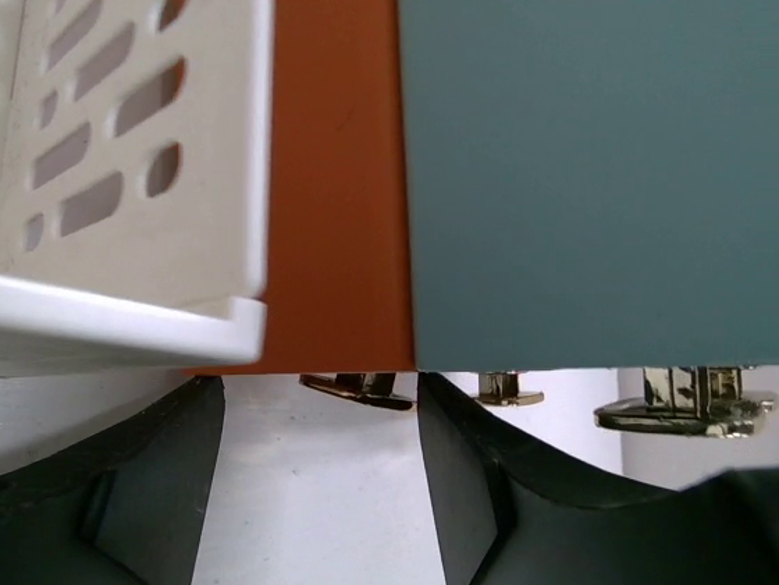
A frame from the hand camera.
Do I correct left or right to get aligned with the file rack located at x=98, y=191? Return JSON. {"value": "left"}
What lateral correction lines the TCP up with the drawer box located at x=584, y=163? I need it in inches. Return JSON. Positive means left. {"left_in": -1.6}
